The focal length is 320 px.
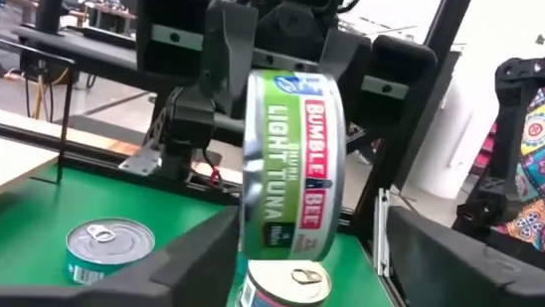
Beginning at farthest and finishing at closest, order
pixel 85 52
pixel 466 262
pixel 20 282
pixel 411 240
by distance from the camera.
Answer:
pixel 85 52 → pixel 20 282 → pixel 411 240 → pixel 466 262

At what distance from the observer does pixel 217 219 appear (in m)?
0.093

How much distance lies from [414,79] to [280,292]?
20.7 cm

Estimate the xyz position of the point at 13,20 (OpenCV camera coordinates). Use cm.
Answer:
(-291.2, -149.7, 375.5)

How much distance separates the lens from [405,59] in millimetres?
208

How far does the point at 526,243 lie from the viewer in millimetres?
2113

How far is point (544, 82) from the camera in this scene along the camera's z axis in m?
0.557

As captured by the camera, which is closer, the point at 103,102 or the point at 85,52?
the point at 85,52

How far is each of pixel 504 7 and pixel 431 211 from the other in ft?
7.907

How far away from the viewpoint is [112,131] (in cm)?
288.9

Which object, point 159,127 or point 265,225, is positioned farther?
point 159,127

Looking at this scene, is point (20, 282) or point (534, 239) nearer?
point (20, 282)

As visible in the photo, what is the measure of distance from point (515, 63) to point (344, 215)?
44.0cm

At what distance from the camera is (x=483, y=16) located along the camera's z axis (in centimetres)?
356.7

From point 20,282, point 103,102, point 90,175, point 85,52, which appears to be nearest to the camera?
point 20,282

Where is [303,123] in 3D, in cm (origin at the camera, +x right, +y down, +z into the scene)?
(1.1, -1.0, 11.2)

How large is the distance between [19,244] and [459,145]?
4.346 metres

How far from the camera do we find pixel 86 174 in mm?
527

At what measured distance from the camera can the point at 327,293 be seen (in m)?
0.299

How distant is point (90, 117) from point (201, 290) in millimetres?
3456

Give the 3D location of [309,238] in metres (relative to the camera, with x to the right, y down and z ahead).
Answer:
(0.014, 0.032, 0.118)

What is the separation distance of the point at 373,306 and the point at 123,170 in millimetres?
434

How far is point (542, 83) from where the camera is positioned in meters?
0.561
